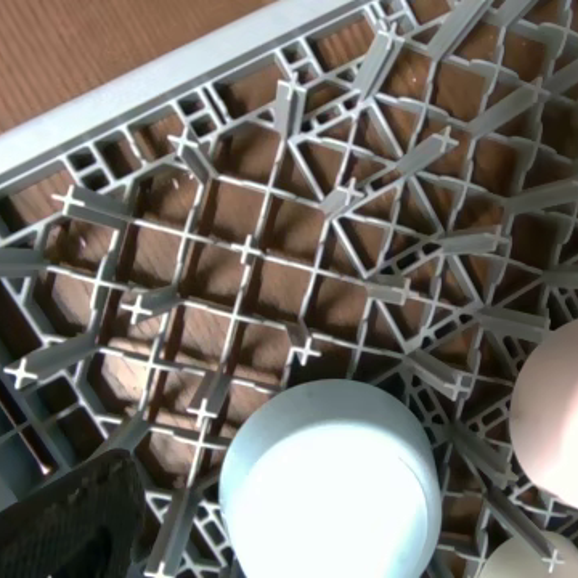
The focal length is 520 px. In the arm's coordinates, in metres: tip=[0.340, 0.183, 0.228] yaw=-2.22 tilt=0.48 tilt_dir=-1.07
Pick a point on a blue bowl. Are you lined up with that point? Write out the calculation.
Blue bowl: at (329, 480)
Spot straight below the gripper: (290, 342)
Offset right in the image ≈ 0.015 m
Offset up in the image ≈ -0.060 m
Image right, in the arm's axes = (cos(yaw), sin(yaw)) = (cos(-2.22), sin(-2.22)) = (-0.605, -0.797)
Image up, in the arm's axes = (-sin(yaw), cos(yaw)) = (0.797, -0.605)
Move = offset right · image right + offset up · image up = 0.015 · (-0.605, -0.797) + (-0.060) · (0.797, -0.605) = (-0.057, 0.024) m
Goal = tip + move = (0.340, 0.183) + (-0.057, 0.024) = (0.283, 0.207) m
Distance to move = √((-0.057)² + 0.024²) = 0.062 m
Lined up (within 0.02 m)? 0.062 ≥ 0.02, so no
